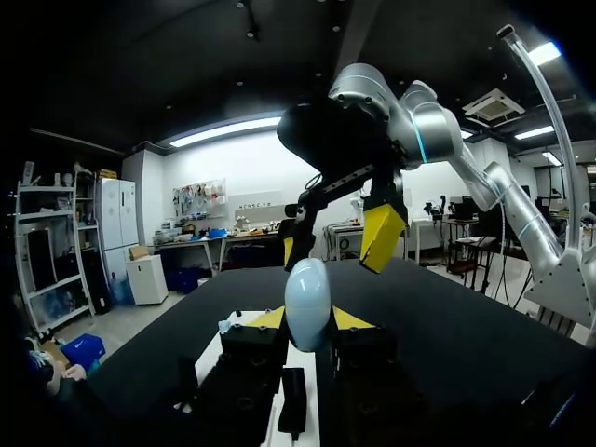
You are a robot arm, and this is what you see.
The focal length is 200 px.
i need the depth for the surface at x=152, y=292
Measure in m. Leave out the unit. 1.84
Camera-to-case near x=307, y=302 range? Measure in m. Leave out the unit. 0.09
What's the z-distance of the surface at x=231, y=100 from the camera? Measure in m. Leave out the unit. 2.50
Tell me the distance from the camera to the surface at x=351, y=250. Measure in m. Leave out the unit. 2.98
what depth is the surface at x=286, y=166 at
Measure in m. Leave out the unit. 3.07
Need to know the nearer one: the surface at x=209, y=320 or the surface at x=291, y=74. surface at x=209, y=320
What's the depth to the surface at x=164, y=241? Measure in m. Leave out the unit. 2.59
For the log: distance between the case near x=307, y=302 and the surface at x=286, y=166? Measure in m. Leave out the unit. 3.22
